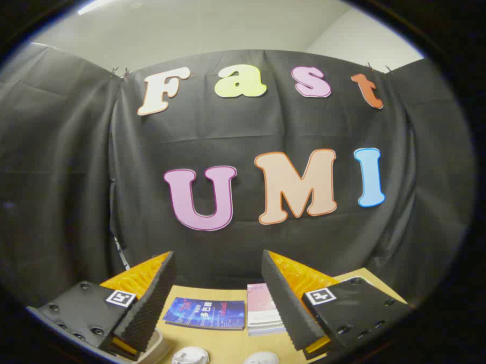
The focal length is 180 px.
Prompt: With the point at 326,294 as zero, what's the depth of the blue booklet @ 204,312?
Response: 351 millimeters.

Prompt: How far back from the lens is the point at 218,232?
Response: 715 millimeters.

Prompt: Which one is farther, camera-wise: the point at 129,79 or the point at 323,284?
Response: The point at 129,79.

